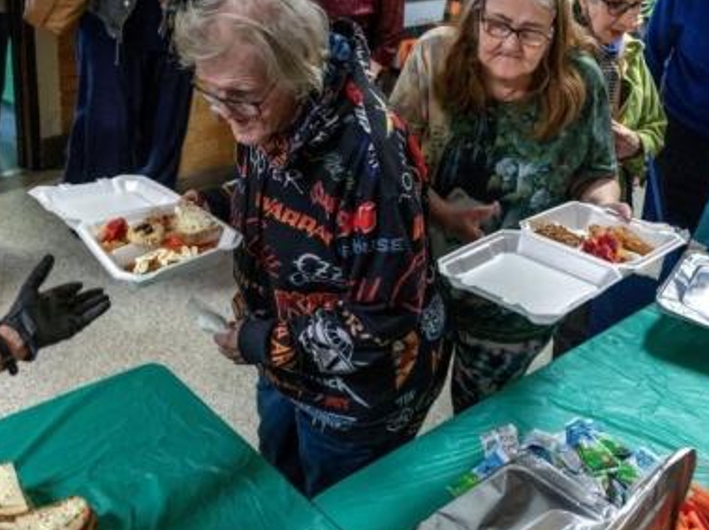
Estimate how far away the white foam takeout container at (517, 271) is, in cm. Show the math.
Edge pixels: (437, 261), (619, 279)
Real size ≈ 37.9 cm
Apparent size = √((619 - 437)² + (279 - 261)²) = 183 px
Focal length ≈ 880 px
Distance from the camera = focal length × real size / apparent size = 880 × 37.9 / 183 = 182.3 cm
